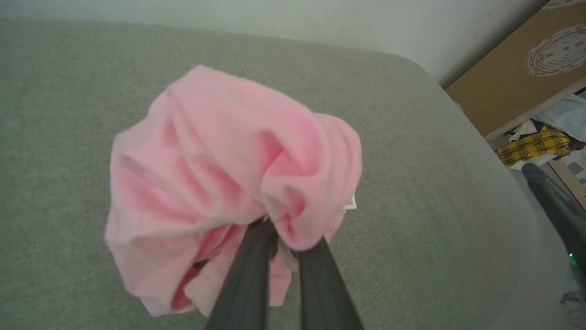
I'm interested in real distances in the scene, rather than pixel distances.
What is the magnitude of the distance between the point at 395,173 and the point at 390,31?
0.497 m

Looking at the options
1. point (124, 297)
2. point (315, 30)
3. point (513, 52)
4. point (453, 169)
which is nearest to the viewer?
point (124, 297)

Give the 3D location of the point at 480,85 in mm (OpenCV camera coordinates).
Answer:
(742, -289, 853)

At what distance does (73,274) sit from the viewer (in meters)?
0.123

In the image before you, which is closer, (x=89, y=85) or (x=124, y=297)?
(x=124, y=297)

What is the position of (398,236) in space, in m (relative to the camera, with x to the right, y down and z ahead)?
(0.114, 0.081, 0.237)

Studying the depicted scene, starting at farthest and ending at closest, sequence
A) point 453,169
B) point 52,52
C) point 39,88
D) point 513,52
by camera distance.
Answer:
point 513,52
point 453,169
point 52,52
point 39,88

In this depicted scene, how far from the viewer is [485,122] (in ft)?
2.827

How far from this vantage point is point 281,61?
32.2 cm

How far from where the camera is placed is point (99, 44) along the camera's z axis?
0.728 ft

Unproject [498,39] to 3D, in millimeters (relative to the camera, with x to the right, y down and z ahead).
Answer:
(786, -456, 805)

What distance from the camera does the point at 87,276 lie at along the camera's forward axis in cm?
12.5

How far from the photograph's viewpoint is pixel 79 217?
0.137 m

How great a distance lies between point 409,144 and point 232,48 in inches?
11.16

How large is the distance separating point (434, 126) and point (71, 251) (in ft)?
1.603

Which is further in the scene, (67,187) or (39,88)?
(39,88)

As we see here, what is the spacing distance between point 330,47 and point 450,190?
12.33 inches

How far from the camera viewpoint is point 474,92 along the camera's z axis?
0.874 metres

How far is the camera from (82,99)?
179 mm

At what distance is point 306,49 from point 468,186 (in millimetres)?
340

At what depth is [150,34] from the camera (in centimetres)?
25.7

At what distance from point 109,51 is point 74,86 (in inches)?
2.37
